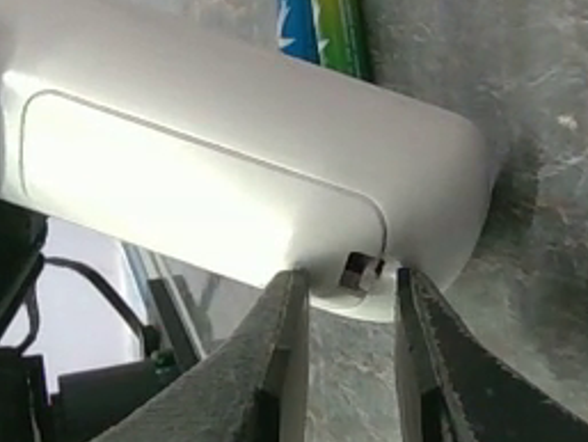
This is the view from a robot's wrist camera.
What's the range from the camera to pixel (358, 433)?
23.8 cm

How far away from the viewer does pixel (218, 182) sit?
14.1 cm

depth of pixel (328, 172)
13.9 cm

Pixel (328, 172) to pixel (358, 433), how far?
11.8 cm

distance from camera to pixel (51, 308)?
73.4 cm

